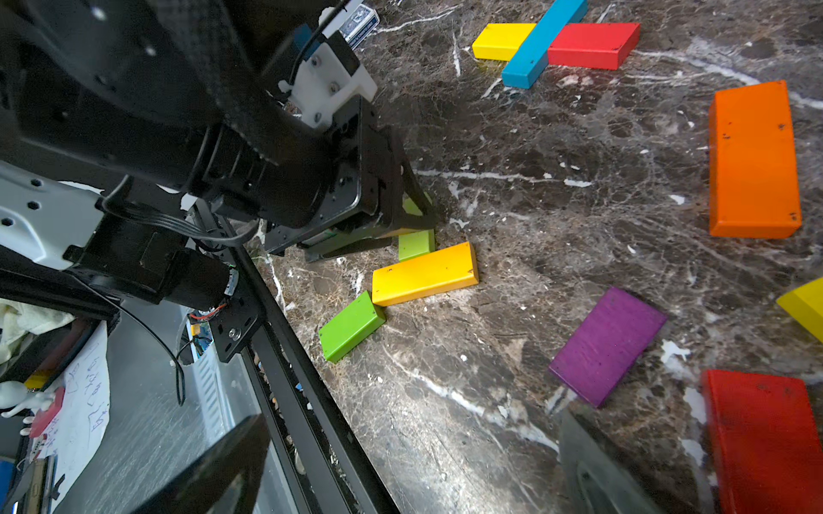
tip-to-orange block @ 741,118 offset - right: 19 cm, up: 8 cm, forward: 12 cm
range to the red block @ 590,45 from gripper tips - 30 cm
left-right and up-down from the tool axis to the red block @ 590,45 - right: 15 cm, up: 13 cm
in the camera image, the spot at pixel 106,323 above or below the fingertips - above
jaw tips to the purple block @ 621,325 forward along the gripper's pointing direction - 6 cm
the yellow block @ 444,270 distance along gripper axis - 14 cm
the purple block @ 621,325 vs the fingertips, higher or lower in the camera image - higher
